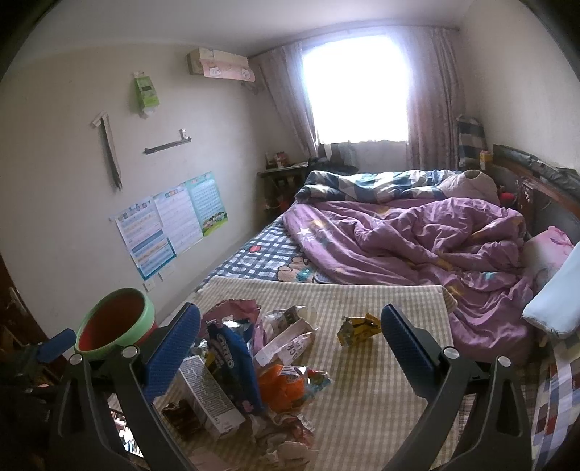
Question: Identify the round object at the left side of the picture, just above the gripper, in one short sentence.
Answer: It is a round plastic tub, green on the outside and reddish inside.

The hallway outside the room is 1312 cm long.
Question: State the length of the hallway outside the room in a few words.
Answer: 1312 cm

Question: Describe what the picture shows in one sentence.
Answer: A robot gripper reaches over a table with a pile of wrappers and packets, in a room with an unmade bed, a bright curtained window and papers on the wall.

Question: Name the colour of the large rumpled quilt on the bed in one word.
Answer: Purple

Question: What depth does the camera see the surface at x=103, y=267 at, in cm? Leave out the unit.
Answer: 115.7

